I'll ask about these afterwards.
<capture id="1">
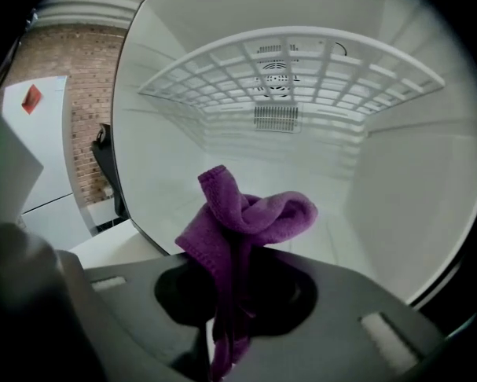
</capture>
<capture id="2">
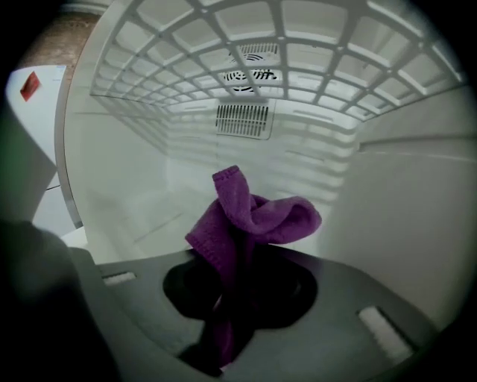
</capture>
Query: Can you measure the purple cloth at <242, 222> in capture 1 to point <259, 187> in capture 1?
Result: 0.186 meters
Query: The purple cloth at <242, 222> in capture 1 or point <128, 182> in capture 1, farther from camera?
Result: point <128, 182> in capture 1
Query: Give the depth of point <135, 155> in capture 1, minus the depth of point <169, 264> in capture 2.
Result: 0.096 meters
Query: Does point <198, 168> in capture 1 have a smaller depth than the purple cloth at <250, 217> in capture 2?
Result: no
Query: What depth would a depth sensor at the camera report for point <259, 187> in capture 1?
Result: 0.264 meters
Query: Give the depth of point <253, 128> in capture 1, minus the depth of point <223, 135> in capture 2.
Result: 0.053 meters
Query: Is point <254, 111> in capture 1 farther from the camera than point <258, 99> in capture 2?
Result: yes
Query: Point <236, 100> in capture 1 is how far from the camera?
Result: 0.189 meters
